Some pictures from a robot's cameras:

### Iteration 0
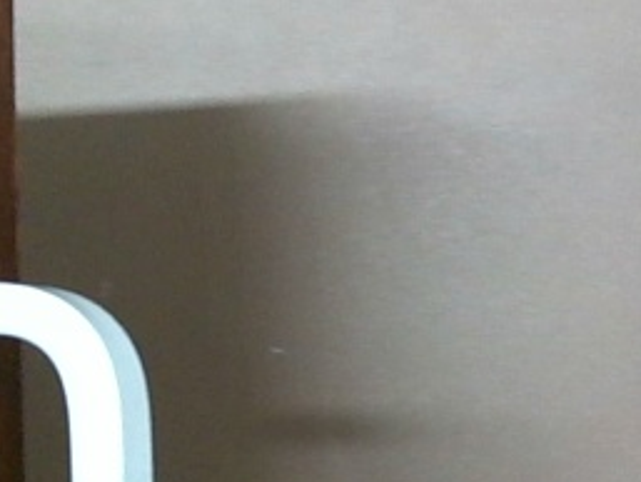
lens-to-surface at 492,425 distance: 269mm

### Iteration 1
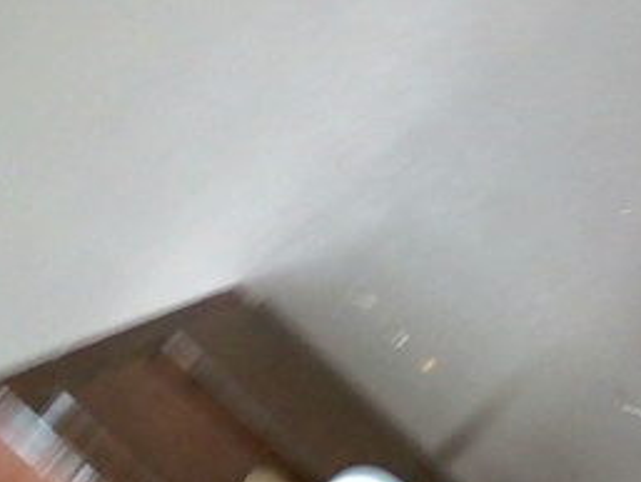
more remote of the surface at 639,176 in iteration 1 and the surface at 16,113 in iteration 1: The surface at 16,113 in iteration 1
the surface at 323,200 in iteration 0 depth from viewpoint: 286mm
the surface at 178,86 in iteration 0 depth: 299mm
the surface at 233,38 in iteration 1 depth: 469mm
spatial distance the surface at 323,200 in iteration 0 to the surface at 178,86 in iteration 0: 56mm
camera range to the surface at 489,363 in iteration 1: 451mm
